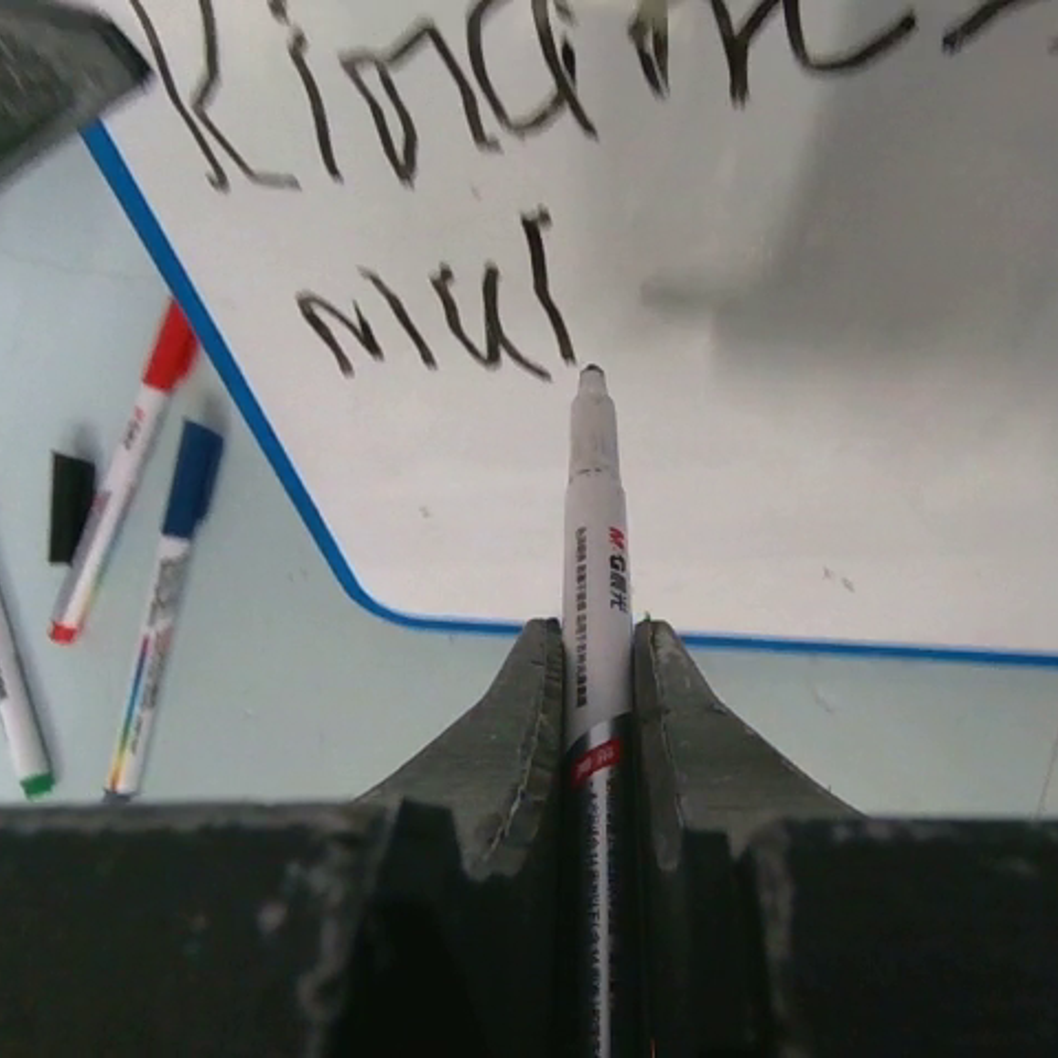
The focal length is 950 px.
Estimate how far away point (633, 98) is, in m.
0.157
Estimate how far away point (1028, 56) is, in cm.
14.0
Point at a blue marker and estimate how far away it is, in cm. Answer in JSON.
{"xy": [164, 596], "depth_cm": 33.5}
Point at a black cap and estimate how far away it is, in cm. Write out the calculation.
Position in the image: (71, 503)
Opposite edges: (69, 566), (74, 458)
Size in pixels = √((74 − 69)² + (566 − 458)²) = 108 px
Actual size ≈ 4.0 cm
Distance from the camera = focal length × actual size / size in pixels = 950 × 4.0 / 108 = 35.2 cm
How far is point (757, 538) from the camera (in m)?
0.231
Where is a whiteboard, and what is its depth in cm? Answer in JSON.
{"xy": [990, 397], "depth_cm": 18.7}
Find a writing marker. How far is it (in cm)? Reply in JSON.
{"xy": [594, 530], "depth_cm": 14.5}
